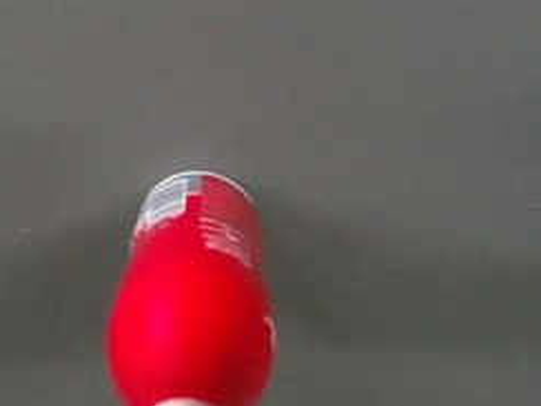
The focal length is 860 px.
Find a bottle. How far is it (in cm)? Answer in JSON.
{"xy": [189, 322], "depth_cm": 22.6}
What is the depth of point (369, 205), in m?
0.349
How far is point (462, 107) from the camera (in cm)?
34.0
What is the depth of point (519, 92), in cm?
33.8
